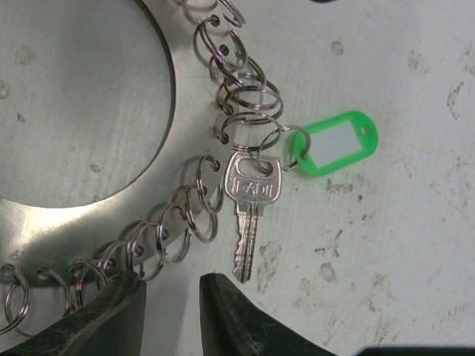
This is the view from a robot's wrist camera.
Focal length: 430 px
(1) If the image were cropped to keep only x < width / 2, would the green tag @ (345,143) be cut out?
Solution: yes
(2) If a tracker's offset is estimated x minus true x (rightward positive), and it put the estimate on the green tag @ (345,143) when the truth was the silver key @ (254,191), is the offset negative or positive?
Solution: positive
